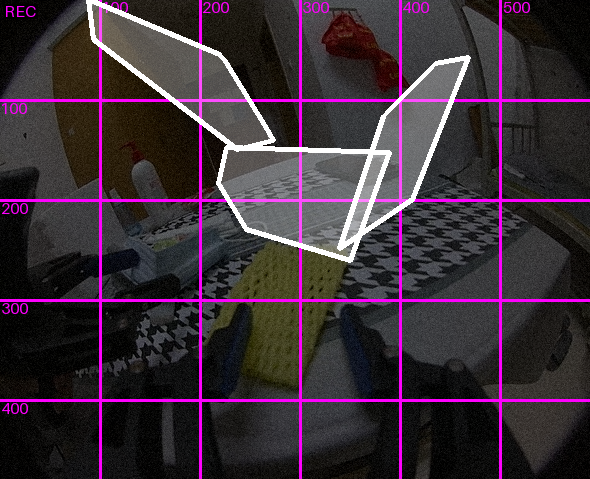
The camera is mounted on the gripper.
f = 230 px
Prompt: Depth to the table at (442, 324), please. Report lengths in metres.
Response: 0.106

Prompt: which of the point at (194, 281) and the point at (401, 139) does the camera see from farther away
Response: point at (401, 139)

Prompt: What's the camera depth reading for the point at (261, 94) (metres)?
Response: 3.067

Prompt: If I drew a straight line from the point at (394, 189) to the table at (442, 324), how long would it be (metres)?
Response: 0.206

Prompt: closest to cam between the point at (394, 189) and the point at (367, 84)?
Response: point at (394, 189)

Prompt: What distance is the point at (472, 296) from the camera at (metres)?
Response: 0.111

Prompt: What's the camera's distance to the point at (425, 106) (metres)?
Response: 1.192

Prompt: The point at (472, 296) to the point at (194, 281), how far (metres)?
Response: 0.239

